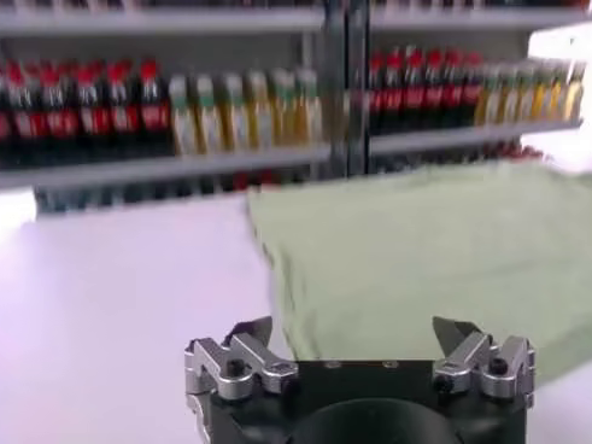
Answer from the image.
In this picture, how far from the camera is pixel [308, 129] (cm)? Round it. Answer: ~101 centimetres.
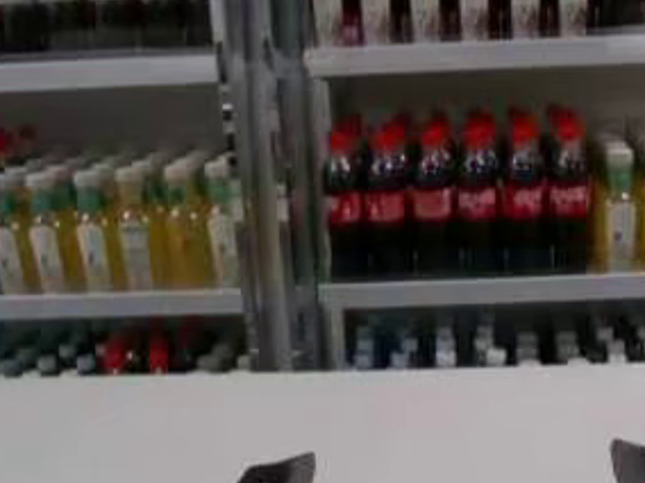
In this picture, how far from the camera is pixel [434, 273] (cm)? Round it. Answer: ~118 centimetres.
